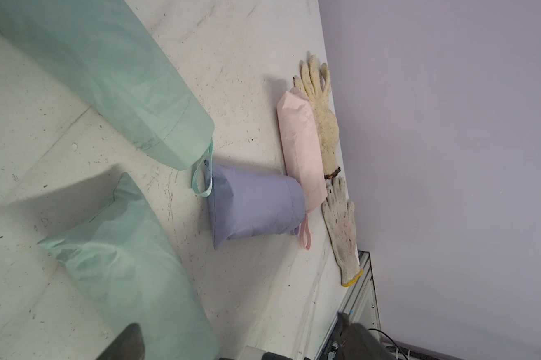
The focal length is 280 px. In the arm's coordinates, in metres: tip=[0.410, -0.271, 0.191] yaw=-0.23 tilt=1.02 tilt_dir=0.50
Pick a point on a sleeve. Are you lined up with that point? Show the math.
Sleeve: pixel (125, 273)
Where the gripper would land if it went straight down: (82, 282)
Offset right in the picture ~ 0.024 m
Offset up in the picture ~ 0.004 m
Picture right, in the arm's axes = (cos(yaw), sin(yaw)) = (cos(-0.23), sin(-0.23)) = (0.974, -0.228)
Picture up, in the arm's axes = (-sin(yaw), cos(yaw)) = (0.228, 0.974)
Move = offset right * picture right + offset up * picture up = 0.024 * (0.974, -0.228) + 0.004 * (0.228, 0.974) = (0.024, -0.002) m
Target = tip + move = (0.410, -0.271) + (0.024, -0.002) = (0.434, -0.273) m
Length of the move = sqrt(0.024**2 + (-0.002)**2) = 0.024 m
Lined up (within 0.02 m)? 0.024 >= 0.02, so no
